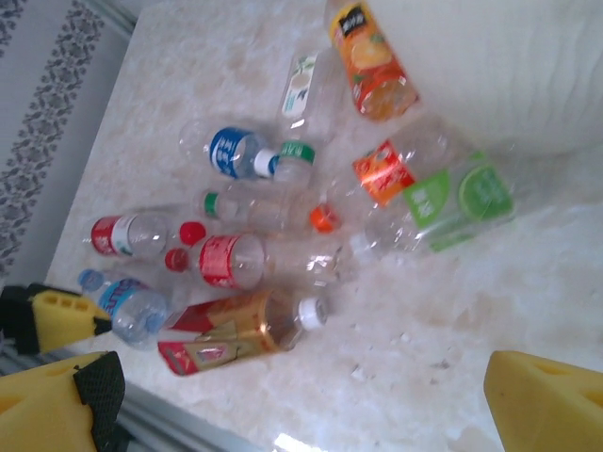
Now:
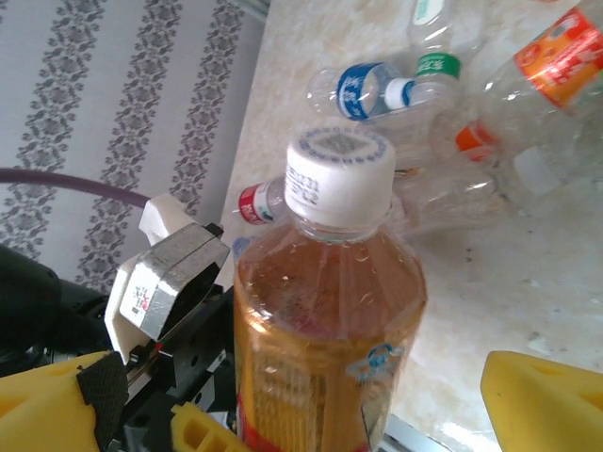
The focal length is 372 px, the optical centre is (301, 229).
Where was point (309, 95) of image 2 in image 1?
[181, 141]
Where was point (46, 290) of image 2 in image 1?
moved
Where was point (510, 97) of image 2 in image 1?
[349, 193]
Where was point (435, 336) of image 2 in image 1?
[285, 370]
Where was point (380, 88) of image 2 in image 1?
[249, 153]
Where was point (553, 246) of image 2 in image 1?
[370, 301]
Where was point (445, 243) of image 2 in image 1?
[295, 292]
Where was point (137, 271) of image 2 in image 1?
moved
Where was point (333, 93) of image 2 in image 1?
[206, 147]
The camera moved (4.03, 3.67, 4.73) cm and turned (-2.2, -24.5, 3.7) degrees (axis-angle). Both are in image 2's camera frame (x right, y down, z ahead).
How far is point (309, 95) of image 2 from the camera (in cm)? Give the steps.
Match in image 1: (181, 141)
Lens distortion: small
Without the rotation = (181, 141) rotated by (2.2, 24.5, -3.7) degrees = (338, 133)
Parallax in y = 133 - 95 = 38 px
Pixels from centre = 133 - 229 = -96 px
Depth = (focal length * move down - pixels from centre * move ahead) / parallax = (372 * 3.67 - (-96) * 4.73) / 38 = (1365.24 - (-454.08)) / 38 = 1819.32 / 38 = 47.9 cm
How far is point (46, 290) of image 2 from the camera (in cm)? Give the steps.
Match in image 1: it moved, so can't triangulate
Estimated depth ~ 19.5 cm
